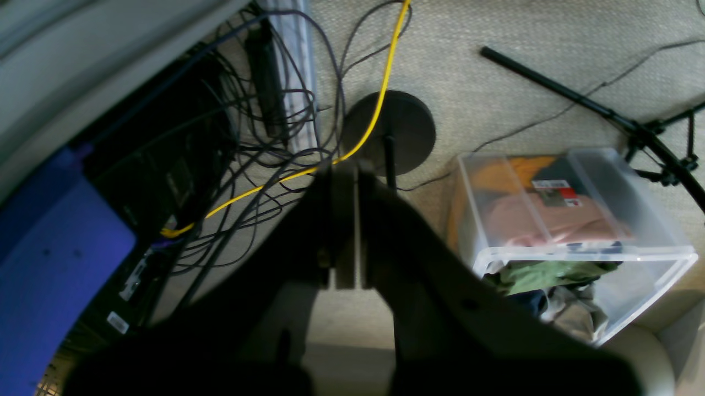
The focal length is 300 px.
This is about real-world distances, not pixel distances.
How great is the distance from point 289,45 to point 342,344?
1543 mm

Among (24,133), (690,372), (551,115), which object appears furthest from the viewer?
(690,372)

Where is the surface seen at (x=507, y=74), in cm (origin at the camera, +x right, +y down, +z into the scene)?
(30.8, -24.8, 59.8)

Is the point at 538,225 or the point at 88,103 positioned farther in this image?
the point at 538,225

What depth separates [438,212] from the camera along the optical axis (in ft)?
2.899

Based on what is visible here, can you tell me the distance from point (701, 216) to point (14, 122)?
51.86 inches

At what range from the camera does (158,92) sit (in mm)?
490

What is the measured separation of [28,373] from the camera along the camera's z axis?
9.6 cm

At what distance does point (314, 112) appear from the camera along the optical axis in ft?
2.106

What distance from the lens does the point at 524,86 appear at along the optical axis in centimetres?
61.2

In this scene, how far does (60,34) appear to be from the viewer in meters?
0.116

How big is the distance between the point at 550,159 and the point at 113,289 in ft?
2.852

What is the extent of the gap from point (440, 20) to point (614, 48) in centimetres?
33.3

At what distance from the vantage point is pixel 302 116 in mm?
647

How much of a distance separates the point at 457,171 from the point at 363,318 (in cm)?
97.0

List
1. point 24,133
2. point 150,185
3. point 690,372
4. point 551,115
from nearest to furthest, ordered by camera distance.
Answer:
1. point 24,133
2. point 150,185
3. point 551,115
4. point 690,372

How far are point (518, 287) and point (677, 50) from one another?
54.1cm

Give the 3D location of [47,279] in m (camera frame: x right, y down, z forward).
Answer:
(-0.103, 0.027, 0.100)

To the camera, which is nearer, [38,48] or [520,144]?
[38,48]

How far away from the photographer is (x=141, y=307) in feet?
1.511

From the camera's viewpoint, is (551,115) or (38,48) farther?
(551,115)

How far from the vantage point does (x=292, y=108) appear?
631mm

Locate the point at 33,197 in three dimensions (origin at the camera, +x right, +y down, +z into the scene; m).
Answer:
(-0.112, -0.001, 0.104)
